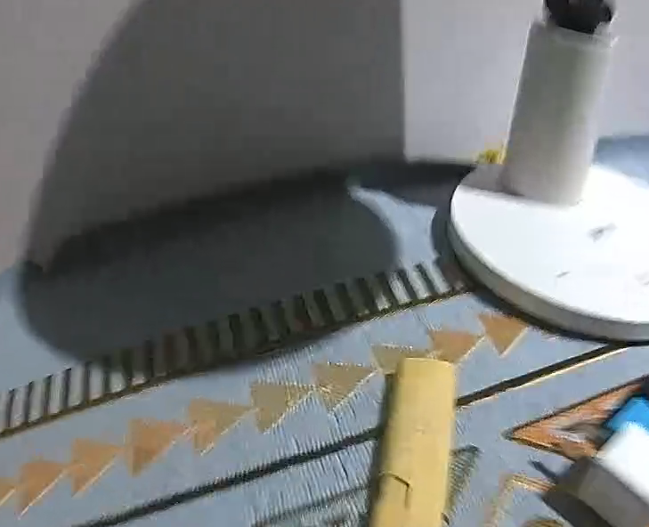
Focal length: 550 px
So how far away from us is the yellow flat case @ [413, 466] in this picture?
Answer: About 17 centimetres.
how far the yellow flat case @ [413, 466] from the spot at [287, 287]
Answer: About 12 centimetres.
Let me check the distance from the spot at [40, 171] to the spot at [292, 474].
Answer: About 22 centimetres.
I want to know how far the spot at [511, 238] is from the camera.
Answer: About 27 centimetres.
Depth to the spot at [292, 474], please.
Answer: About 19 centimetres.
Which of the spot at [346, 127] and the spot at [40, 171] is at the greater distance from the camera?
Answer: The spot at [346, 127].
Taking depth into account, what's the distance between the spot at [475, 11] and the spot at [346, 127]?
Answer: About 11 centimetres.
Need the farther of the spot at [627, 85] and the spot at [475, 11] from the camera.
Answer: The spot at [627, 85].
